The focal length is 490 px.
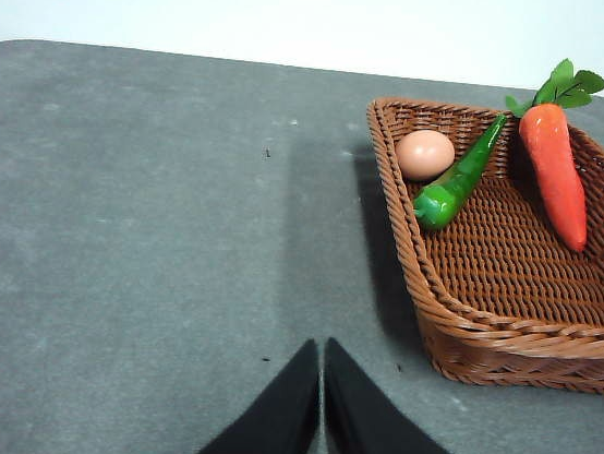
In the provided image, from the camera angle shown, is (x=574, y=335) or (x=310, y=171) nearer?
(x=574, y=335)

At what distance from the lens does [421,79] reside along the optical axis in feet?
2.46

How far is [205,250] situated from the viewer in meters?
0.34

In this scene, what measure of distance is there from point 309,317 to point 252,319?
3.4cm

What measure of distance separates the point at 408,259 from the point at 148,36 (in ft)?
1.92

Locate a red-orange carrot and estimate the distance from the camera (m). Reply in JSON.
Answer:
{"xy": [554, 167], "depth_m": 0.398}

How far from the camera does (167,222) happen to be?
368 millimetres

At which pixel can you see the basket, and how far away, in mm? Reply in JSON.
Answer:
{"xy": [510, 336], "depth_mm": 210}

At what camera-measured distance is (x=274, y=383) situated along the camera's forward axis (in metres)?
0.10

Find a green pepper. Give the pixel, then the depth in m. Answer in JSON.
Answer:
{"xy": [456, 183], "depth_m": 0.376}

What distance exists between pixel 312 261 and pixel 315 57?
0.46 metres

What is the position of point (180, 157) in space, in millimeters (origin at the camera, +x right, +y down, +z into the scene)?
(-110, -63, 454)

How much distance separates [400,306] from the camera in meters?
0.32

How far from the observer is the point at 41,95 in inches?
21.05

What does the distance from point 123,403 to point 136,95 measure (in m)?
0.41

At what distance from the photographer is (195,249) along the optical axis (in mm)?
346

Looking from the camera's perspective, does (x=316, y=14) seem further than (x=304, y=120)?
Yes

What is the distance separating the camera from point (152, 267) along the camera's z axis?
12.77 inches

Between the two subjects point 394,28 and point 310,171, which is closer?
point 310,171

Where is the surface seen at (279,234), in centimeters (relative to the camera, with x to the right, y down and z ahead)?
(-1.7, 0.5, 37.1)
